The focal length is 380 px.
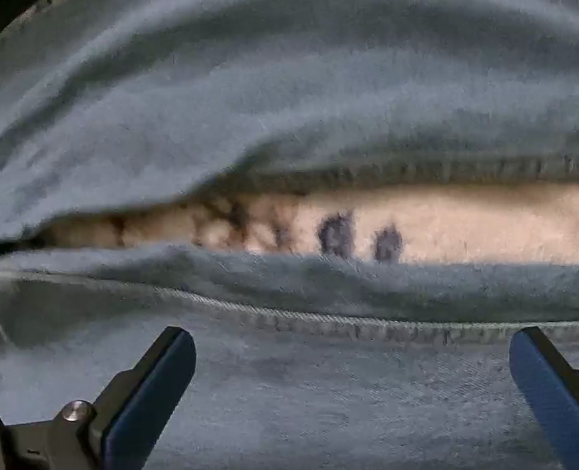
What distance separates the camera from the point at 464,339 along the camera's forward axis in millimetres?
134

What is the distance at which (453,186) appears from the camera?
142 millimetres

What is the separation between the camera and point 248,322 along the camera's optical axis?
0.535ft

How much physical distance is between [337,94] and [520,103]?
78 millimetres

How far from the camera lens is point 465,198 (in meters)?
0.140

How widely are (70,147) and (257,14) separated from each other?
5.21 inches

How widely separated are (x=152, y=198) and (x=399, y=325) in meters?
0.126

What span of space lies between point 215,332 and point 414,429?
3.78 inches

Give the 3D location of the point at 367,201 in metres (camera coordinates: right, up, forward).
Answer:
(0.032, 0.014, 0.153)

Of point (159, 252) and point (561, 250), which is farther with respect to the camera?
point (159, 252)

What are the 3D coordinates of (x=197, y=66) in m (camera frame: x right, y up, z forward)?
(-0.050, 0.086, 0.181)

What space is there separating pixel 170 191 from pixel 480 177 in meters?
0.137

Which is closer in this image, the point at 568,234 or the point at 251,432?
the point at 568,234

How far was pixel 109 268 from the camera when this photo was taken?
0.570ft

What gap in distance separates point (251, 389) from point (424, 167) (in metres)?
0.122

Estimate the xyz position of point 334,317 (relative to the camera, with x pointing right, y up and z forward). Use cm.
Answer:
(1.8, -3.3, 15.0)

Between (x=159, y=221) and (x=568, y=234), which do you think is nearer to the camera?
(x=568, y=234)

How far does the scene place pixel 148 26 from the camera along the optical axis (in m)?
0.187

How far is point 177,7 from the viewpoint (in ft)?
0.601

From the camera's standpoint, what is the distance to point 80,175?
195 mm

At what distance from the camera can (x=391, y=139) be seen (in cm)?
14.3
